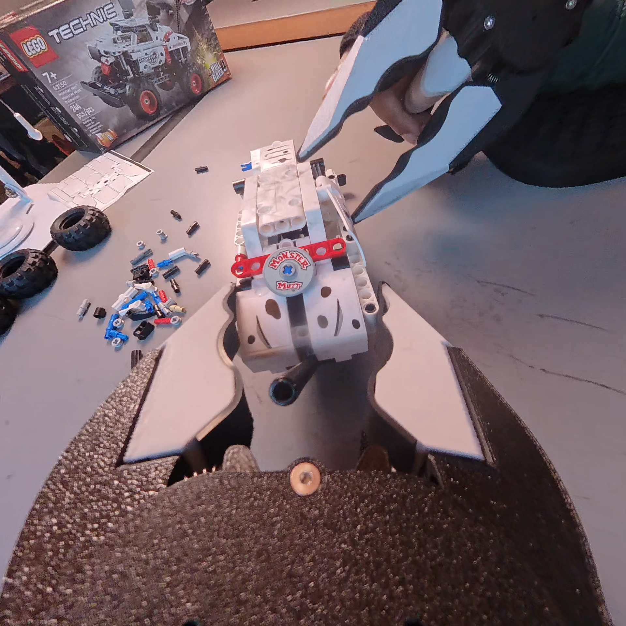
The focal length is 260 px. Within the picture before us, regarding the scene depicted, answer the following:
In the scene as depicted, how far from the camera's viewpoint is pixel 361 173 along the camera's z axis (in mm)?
273

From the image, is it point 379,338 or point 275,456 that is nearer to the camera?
point 379,338

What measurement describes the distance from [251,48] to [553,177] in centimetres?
63.1

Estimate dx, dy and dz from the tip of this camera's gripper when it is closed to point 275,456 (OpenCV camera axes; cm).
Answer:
(-2.2, 10.0, 0.3)

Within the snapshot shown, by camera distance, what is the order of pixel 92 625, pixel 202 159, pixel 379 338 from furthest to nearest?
pixel 202 159, pixel 379 338, pixel 92 625

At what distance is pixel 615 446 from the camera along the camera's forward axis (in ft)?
0.42

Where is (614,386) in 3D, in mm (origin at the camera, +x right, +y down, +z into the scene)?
(162, 40, 141)

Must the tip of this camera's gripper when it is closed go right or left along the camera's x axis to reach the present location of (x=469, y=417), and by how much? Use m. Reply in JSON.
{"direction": "right", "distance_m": 0.041}

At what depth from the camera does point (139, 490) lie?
0.176 feet

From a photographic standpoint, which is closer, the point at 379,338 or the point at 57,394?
the point at 379,338

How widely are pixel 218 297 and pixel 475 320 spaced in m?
0.16

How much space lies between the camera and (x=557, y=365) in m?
0.15

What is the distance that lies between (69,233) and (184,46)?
35.9cm

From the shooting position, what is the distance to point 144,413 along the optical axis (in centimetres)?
6.8

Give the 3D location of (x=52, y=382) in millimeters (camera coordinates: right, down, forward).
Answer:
(-212, 57, 213)

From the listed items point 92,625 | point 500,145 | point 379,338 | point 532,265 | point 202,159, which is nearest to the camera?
point 92,625

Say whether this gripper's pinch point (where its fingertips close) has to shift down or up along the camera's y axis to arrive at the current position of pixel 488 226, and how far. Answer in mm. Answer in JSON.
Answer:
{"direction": "up", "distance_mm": 55}

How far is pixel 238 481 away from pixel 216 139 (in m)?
0.44

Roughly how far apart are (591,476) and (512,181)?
222mm

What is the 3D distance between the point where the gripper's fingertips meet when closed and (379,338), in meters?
0.06

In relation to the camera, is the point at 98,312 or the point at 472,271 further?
the point at 98,312

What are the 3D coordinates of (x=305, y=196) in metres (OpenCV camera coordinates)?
(-0.004, -0.059, 0.133)

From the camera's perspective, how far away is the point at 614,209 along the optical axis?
19.5 centimetres

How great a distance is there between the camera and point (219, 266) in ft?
0.80

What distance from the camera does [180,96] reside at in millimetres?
438

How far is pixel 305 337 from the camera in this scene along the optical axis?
0.12 m

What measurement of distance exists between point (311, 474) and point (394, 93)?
0.796 feet
